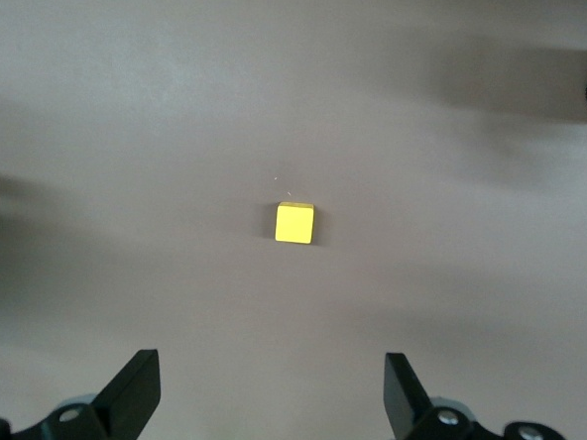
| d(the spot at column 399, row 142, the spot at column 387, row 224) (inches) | 4.8 |
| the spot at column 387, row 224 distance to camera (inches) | 22.4 |
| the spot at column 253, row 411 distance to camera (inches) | 25.0 |
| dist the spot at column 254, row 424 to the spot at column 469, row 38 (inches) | 26.7 |
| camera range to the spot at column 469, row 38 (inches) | 20.4 |
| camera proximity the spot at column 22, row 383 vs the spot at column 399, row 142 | spot at column 399, row 142 |
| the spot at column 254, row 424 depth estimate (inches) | 25.2 |
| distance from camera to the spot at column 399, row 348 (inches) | 23.7 |
